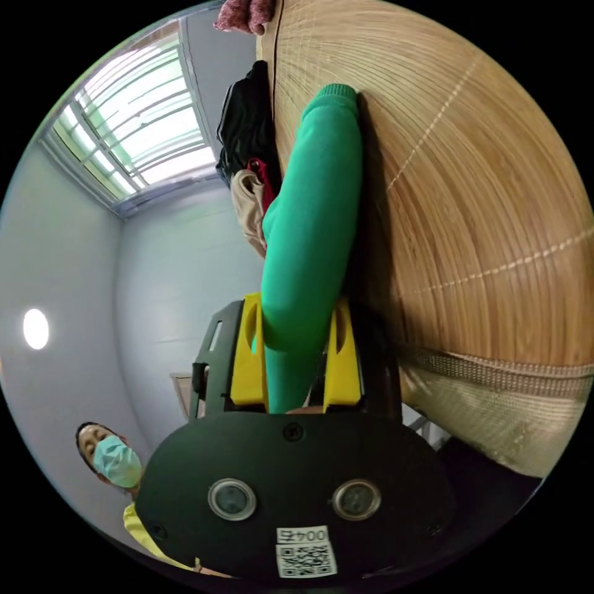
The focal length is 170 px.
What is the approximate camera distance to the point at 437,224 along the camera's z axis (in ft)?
0.272

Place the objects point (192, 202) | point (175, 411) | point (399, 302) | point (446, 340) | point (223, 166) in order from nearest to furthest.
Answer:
1. point (446, 340)
2. point (399, 302)
3. point (223, 166)
4. point (175, 411)
5. point (192, 202)

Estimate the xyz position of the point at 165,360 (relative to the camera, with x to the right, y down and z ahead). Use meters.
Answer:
(-2.042, 0.941, 2.088)

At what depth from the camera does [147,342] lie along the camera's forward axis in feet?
6.789

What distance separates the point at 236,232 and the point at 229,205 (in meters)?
0.548

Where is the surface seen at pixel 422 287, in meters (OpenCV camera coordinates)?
(0.094, -0.009, 0.109)

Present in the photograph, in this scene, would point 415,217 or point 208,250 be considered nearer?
point 415,217

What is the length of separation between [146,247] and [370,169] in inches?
138.12

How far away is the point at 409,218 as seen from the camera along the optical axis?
107 millimetres

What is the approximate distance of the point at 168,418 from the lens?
2.001 metres

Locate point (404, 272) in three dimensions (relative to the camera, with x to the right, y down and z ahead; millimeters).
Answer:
(89, -22, 126)

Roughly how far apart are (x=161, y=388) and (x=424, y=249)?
3.373m

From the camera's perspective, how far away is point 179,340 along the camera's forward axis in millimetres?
2142

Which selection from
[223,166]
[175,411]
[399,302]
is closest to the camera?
[399,302]

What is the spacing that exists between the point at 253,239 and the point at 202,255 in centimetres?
180.6

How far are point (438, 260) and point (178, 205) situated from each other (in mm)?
3687

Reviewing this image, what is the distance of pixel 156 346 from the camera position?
208.7 cm

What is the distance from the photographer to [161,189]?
2.134 metres

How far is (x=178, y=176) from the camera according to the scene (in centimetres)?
217.0

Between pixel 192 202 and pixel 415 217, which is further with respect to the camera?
pixel 192 202

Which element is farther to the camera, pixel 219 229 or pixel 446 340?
pixel 219 229

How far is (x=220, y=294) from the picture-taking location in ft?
7.554
